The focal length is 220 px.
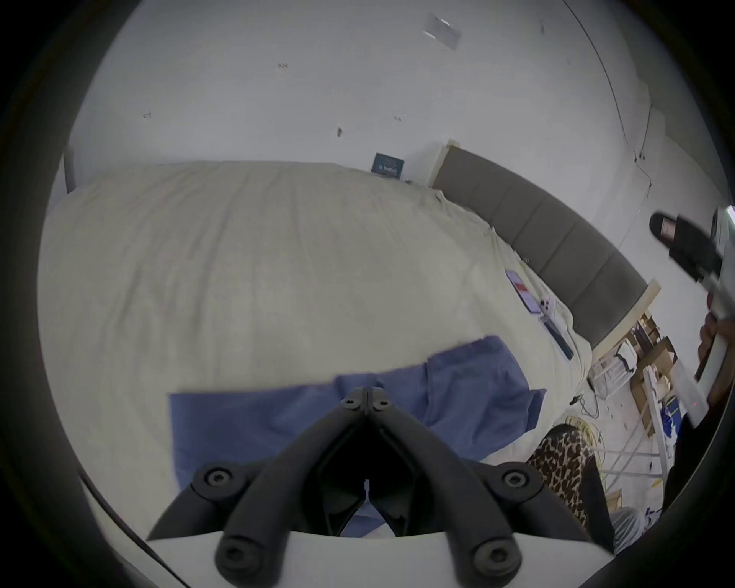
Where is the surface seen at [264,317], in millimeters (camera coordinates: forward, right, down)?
(250, -129, 28)

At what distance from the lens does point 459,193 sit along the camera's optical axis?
3.043ft

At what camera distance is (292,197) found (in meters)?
0.510

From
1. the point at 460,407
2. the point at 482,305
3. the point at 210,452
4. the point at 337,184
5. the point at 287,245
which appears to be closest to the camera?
the point at 210,452

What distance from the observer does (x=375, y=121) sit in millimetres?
849

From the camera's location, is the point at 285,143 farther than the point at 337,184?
Yes

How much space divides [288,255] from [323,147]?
33.00 inches

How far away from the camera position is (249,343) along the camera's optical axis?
8.67 inches

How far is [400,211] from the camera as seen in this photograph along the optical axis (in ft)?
2.121

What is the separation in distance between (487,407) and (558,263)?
2.072ft

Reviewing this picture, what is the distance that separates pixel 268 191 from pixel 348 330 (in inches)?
18.23

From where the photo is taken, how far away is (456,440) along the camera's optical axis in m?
0.184

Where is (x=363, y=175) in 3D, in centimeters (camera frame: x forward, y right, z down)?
(88.7, -1.9, -54.0)

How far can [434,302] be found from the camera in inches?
14.89

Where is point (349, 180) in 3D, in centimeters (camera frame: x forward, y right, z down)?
(76.1, -7.1, -43.9)

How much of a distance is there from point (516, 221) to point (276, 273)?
2.733 ft

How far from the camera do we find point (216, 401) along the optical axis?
0.155 metres

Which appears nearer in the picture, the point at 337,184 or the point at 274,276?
the point at 274,276

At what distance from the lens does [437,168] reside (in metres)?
1.084

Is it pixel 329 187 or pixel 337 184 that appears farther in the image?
pixel 337 184

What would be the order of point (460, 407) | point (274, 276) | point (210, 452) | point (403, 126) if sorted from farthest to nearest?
point (403, 126) → point (274, 276) → point (460, 407) → point (210, 452)

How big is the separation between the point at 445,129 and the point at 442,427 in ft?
4.529

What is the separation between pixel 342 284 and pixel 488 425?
28.3 centimetres
